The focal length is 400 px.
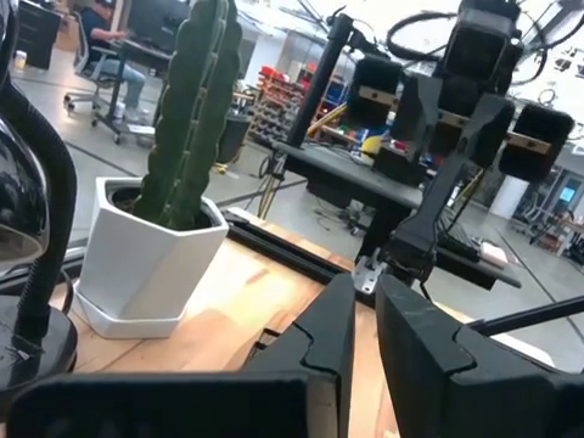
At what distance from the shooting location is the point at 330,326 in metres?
0.074

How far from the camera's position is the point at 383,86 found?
13.98 inches

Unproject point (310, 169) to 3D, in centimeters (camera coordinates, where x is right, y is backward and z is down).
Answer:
(6.0, -120.3, -15.0)

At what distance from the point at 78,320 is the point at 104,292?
5.3 cm

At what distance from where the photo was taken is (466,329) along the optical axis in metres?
0.069

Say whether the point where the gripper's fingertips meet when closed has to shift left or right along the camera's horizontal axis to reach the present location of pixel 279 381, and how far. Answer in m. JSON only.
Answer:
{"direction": "left", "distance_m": 0.023}

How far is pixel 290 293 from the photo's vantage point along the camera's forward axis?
0.664m

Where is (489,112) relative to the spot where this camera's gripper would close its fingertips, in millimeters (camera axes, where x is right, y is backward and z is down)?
(144, -205, -107)

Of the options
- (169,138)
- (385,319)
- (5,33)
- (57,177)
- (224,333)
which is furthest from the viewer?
(224,333)

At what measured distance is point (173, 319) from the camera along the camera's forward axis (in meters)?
0.461

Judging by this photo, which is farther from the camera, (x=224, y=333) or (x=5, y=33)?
(x=224, y=333)

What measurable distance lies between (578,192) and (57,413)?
537.3cm

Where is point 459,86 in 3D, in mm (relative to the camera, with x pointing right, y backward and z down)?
(152, -343, -120)

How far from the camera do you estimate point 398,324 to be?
0.084 m

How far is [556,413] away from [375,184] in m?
1.176

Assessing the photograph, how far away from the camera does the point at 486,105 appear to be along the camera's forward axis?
1.056ft

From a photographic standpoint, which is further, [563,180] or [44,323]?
[563,180]

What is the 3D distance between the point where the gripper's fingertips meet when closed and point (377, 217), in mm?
1052

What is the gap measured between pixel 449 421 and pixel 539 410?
0.025 m

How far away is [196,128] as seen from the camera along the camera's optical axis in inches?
15.22

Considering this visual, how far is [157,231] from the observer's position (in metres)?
0.390

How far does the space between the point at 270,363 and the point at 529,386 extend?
3.6cm

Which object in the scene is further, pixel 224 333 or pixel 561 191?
pixel 561 191

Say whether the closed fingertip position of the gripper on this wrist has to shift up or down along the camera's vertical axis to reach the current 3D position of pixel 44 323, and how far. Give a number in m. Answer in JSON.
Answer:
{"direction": "down", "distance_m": 0.073}

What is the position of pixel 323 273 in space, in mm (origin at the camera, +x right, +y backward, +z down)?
(62, -764, 104)

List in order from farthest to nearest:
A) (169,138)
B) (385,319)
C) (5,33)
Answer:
(169,138) > (5,33) > (385,319)

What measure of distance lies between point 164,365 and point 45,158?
9.18 inches
